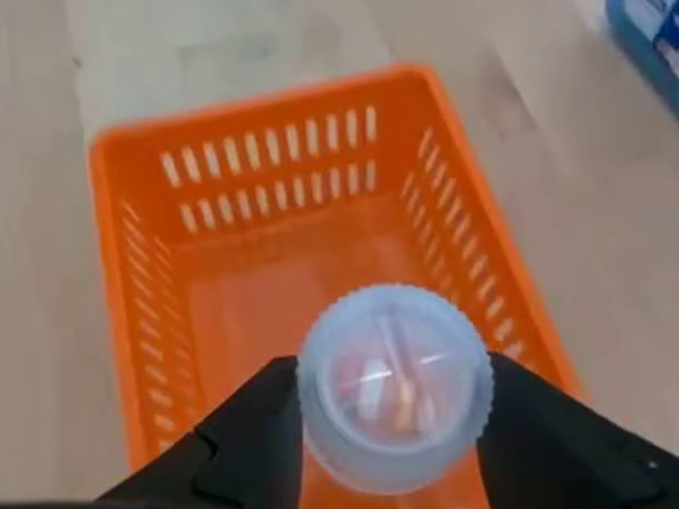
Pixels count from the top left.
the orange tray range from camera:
232 millimetres
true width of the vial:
30 millimetres
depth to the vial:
88 millimetres
